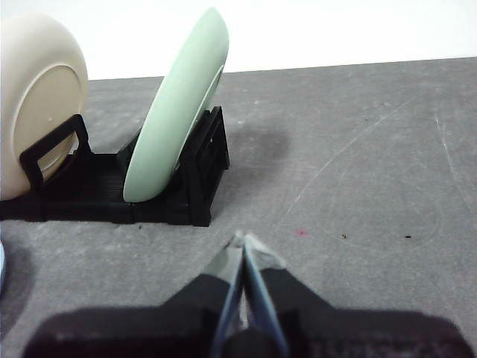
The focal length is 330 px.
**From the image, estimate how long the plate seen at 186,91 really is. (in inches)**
About 6.9 in, I think.

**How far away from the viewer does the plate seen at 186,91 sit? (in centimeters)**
Maybe 24.5 cm.

